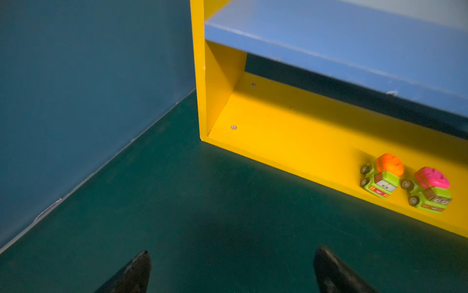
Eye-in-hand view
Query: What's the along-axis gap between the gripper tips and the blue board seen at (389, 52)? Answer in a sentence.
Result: Along the gripper's pointing direction, the blue board seen at (389, 52) lies ahead of the fingertips by 10.2 centimeters.
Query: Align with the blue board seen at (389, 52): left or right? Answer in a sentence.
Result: The side of the gripper that the blue board seen at (389, 52) is on is the right.
